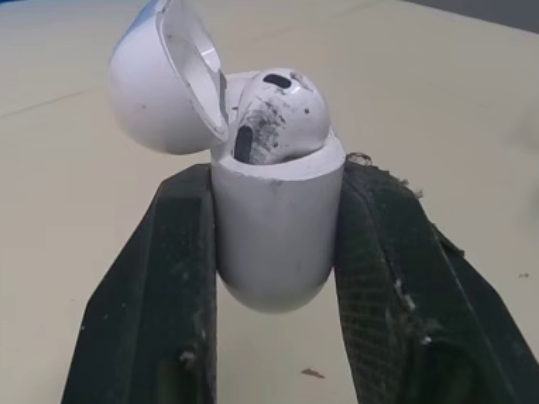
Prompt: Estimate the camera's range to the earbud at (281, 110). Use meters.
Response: Approximately 0.077 meters.

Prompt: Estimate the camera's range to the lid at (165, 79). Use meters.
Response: Approximately 0.075 meters.

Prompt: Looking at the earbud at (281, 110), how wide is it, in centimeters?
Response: About 1.3 centimeters across.

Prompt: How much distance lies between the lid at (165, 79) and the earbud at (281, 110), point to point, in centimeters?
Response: They're about 1.6 centimeters apart.

